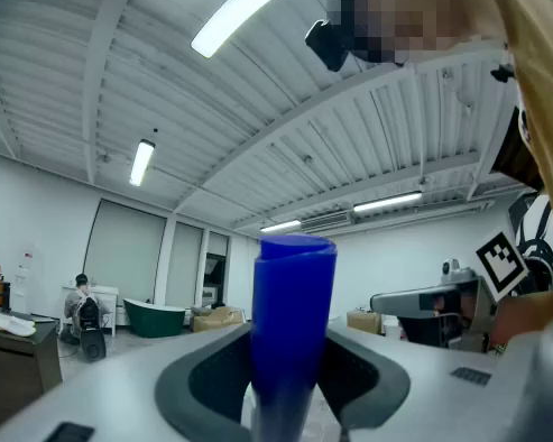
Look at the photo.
I want to know how far the surface at (254, 123) is from the camera.
A: 3.4 feet B: 1.9 feet C: 6.1 feet D: 1.0 feet
C
How much larger is the depth of the surface at (374, 121) than that of the bottle at (291, 338)?
A: 11.3 feet B: 5.3 feet
B
Work out how far the surface at (358, 176) is from the camera's viewpoint.
A: 8.8 feet B: 17.0 feet
A
From the camera, how far is the surface at (132, 266)?
A: 2.2 feet B: 9.4 feet C: 4.5 feet
B
Need to know the nearer one: the surface at (349, 123) or the surface at (214, 310).
A: the surface at (349, 123) B: the surface at (214, 310)
A
Range to the surface at (228, 89)?
A: 10.1 feet B: 4.8 feet
B
